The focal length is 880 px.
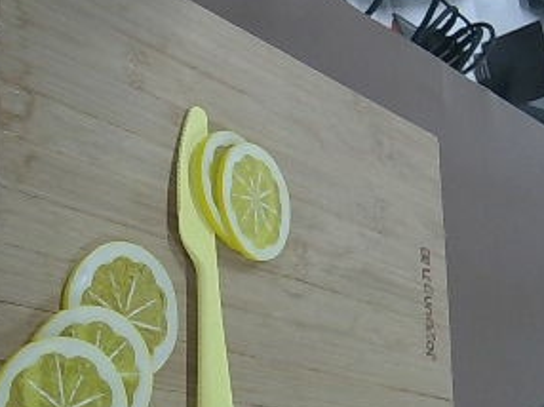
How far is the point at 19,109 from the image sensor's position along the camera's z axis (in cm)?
35.2

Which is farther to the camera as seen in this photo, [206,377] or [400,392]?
[400,392]

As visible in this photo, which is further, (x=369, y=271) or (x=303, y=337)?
(x=369, y=271)

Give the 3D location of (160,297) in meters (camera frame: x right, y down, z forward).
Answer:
(-0.048, 0.041, 0.379)

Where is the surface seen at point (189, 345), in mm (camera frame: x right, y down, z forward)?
(-37, 63, 389)

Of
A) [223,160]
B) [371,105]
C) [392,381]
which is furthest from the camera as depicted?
[371,105]

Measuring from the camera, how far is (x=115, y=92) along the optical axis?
0.392 meters

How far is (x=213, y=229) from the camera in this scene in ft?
1.340

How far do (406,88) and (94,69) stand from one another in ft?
0.922

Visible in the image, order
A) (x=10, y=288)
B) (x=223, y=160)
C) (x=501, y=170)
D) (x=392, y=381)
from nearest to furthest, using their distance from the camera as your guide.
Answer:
(x=10, y=288) < (x=223, y=160) < (x=392, y=381) < (x=501, y=170)

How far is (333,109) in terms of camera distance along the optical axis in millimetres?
516

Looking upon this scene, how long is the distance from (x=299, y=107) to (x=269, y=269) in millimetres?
101

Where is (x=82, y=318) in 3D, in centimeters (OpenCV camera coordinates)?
(-7.4, 4.5, 34.0)

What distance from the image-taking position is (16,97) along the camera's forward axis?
1.154 ft

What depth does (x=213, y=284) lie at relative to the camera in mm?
399

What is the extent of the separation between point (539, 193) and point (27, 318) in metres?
0.511

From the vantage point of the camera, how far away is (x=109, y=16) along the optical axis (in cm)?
40.1

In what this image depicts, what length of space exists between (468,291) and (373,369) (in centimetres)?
15.3

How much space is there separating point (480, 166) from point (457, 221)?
6.5 cm

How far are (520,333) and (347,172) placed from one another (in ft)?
0.752

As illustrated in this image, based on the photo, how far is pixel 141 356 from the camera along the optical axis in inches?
14.03

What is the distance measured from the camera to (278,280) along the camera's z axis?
44.4 cm

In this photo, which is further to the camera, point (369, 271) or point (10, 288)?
point (369, 271)
